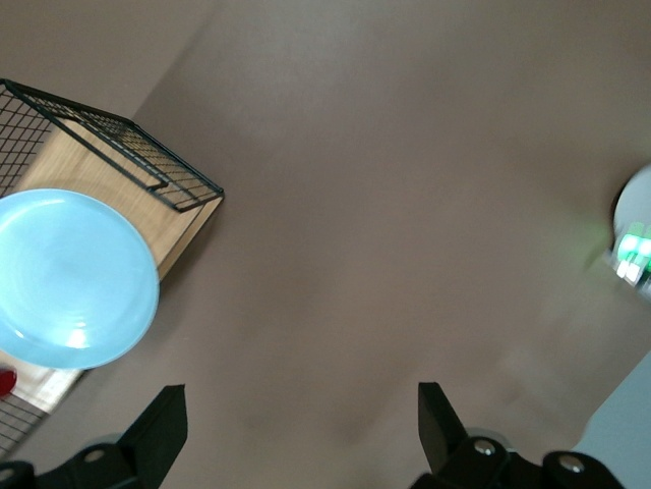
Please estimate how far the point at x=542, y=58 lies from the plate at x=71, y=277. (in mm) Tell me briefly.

The Euclidean distance from the point at x=542, y=58 to the plate at x=71, y=277 measures 674 mm.

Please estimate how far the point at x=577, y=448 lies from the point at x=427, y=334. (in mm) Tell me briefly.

The Euclidean distance from the point at x=577, y=448 to the point at x=427, y=334 measures 377 mm.

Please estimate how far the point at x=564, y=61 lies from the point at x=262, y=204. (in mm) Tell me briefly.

The Euclidean distance from the point at x=564, y=61 to the point at x=262, y=204 measures 490 mm.

